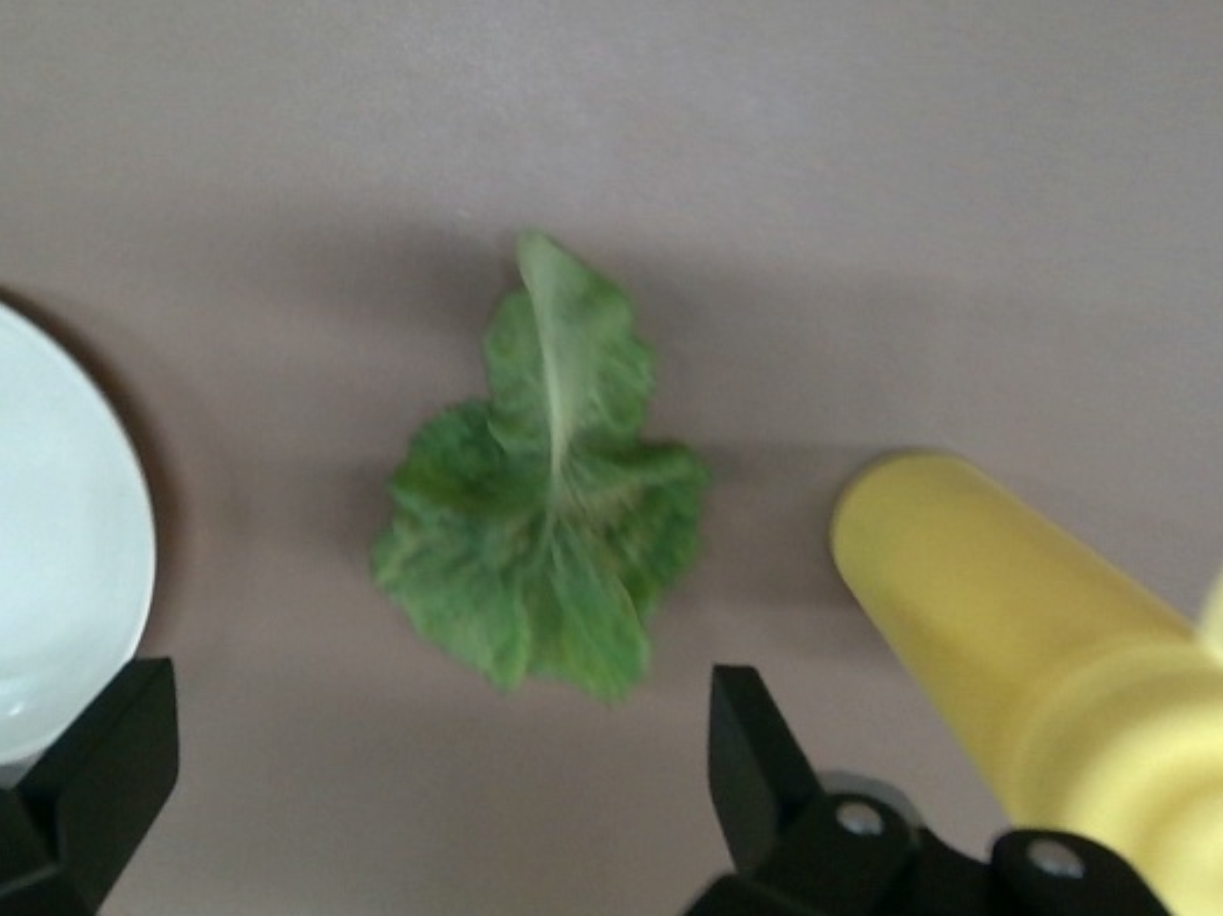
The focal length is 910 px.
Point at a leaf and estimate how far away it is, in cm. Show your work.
Position in the image: (544, 528)
Edges: (470, 665), (642, 342)
Size in pixels = √((642 − 470)² + (665 − 342)²) = 366 px
Real size ≈ 14.2 cm
Distance from the camera = focal length × real size / size in pixels = 910 × 14.2 / 366 = 35.3 cm
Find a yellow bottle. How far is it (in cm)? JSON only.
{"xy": [1102, 718], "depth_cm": 18.8}
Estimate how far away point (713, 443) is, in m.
0.338
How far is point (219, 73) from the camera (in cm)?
31.9
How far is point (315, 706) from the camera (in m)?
0.367
